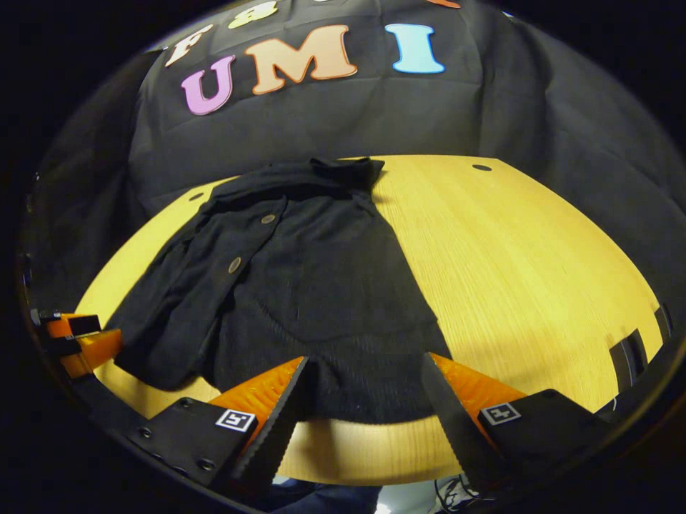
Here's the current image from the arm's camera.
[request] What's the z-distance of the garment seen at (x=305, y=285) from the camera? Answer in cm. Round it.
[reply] Somewhere near 21 centimeters.
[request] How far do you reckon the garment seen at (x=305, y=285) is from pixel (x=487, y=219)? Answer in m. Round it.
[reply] ~0.25 meters
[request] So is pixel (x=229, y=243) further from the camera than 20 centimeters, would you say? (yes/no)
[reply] yes
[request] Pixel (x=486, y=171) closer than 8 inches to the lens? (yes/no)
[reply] no
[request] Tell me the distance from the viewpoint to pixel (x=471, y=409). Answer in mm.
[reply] Roughly 67 millimeters from the viewpoint.
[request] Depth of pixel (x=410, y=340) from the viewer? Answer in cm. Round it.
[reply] Roughly 15 centimeters.
